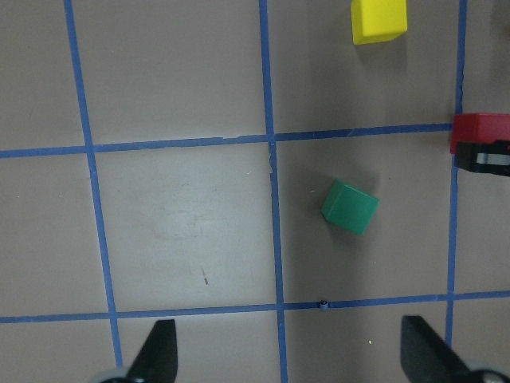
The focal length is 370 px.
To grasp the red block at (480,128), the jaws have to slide right.
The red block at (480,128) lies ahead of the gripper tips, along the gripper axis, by 28.1 cm.
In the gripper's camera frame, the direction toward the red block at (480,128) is up.
